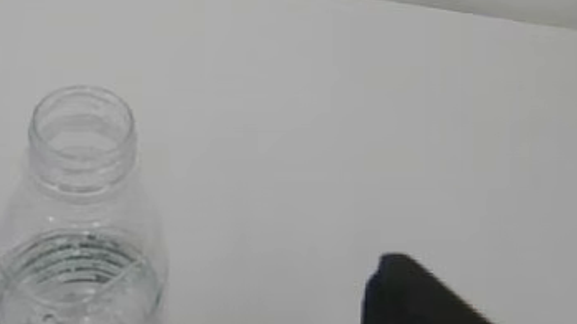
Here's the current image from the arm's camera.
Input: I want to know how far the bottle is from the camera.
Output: 25.0 centimetres
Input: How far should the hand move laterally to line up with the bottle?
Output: left: 2.5 centimetres
